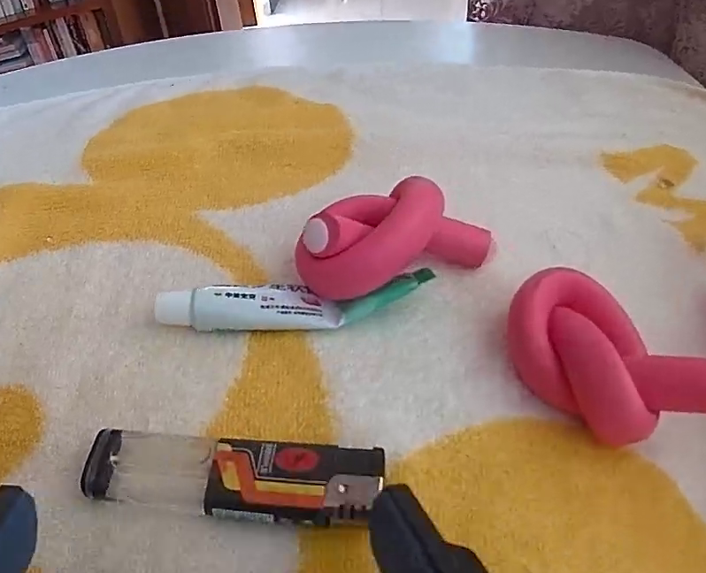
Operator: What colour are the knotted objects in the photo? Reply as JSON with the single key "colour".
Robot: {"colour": "pink"}
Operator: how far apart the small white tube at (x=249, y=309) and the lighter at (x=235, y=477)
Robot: 59 millimeters
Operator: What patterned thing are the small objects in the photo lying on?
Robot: They are lying on a white cloth with yellow shapes on it.
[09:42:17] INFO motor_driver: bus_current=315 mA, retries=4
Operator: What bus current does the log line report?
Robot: The log line reports a bus current of 315 mA.
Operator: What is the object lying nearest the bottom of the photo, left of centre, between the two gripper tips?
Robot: A cigarette lighter
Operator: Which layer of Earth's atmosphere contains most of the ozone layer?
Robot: Most of the ozone layer is in the stratosphere.
